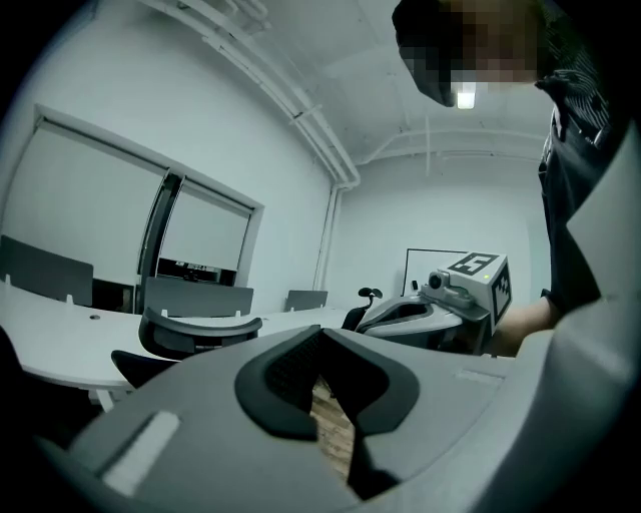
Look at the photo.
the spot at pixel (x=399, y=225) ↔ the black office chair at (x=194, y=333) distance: 2.41 m
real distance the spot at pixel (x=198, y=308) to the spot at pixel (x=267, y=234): 0.91 m
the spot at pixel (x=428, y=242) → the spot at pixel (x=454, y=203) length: 0.76 m
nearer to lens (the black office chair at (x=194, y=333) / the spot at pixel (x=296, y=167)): the black office chair at (x=194, y=333)
